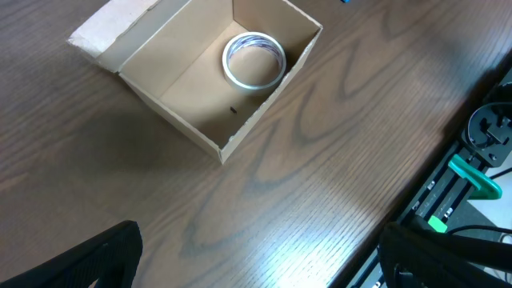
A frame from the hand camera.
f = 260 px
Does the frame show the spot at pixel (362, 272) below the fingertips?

Yes.

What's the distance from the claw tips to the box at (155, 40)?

Close to 26.9 centimeters.

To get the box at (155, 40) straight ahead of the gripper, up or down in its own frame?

It's up in the gripper's frame.

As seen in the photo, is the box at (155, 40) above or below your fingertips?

The box at (155, 40) appears above the fingertips in the photo.

